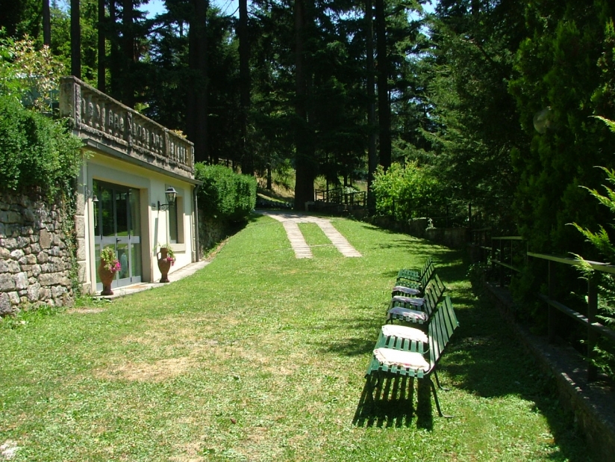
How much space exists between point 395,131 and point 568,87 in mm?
31028

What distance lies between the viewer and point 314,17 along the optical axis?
3064 centimetres

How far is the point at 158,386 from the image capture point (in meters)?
4.80

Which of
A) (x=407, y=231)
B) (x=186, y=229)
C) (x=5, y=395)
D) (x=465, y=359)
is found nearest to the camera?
(x=5, y=395)

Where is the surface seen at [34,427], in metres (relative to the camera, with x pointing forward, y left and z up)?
(3.88, 1.96, -1.41)

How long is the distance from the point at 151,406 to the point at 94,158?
22.5ft

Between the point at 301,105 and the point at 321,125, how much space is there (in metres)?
1.74

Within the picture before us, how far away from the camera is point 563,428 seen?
3672 millimetres

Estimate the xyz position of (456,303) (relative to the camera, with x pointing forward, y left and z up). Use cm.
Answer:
(859, -237, -116)

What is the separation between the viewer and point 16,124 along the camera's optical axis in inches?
289

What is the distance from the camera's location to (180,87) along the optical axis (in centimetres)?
2475

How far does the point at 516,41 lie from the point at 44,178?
7370 mm

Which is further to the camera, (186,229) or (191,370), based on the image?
(186,229)

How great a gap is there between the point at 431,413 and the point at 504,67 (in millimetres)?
6112

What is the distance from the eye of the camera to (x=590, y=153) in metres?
4.64

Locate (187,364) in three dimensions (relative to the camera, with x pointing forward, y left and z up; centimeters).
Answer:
(548, 122, -136)

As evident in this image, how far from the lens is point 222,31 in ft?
102

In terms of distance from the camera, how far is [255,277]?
12.3 m

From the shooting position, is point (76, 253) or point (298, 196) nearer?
point (76, 253)

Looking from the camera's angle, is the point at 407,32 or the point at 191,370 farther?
the point at 407,32

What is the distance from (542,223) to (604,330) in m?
1.97

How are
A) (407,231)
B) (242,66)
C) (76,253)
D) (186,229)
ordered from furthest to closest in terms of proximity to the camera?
(242,66)
(407,231)
(186,229)
(76,253)

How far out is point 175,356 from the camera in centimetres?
581
